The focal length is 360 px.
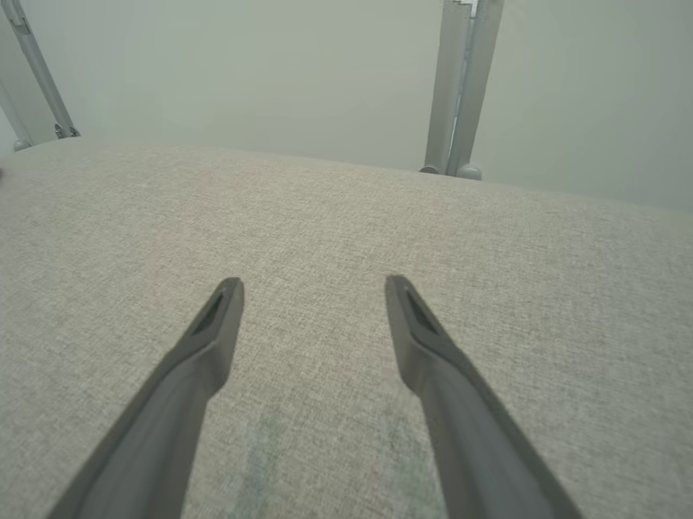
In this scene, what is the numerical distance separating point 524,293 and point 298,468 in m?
0.138

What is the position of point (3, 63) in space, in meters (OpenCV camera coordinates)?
(-0.820, -0.475, 0.725)

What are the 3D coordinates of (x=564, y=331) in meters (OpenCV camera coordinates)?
(0.097, 0.033, 0.172)

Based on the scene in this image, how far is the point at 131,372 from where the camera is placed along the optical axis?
0.150 meters

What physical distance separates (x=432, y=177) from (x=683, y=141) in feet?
1.301

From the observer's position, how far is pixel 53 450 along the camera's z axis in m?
0.124

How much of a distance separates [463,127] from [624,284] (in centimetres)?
44.1

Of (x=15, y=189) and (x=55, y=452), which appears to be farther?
(x=15, y=189)

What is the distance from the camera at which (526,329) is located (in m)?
0.173

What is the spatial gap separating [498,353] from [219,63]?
693mm

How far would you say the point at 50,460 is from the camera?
0.397 ft

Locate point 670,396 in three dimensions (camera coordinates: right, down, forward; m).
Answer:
(0.125, 0.053, 0.149)

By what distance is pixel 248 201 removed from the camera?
26.8cm

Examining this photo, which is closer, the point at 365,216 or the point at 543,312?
the point at 543,312

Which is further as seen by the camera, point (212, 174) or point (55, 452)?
point (212, 174)

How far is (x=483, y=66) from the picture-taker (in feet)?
1.706

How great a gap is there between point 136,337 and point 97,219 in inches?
5.67

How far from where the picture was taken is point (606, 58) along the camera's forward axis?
46.8 centimetres

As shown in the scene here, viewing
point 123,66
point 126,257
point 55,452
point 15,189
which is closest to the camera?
point 55,452

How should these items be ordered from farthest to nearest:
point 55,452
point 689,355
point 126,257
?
point 126,257 → point 689,355 → point 55,452

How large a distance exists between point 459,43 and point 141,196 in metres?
0.469

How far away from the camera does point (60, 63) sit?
2.503ft

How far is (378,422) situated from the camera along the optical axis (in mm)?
137
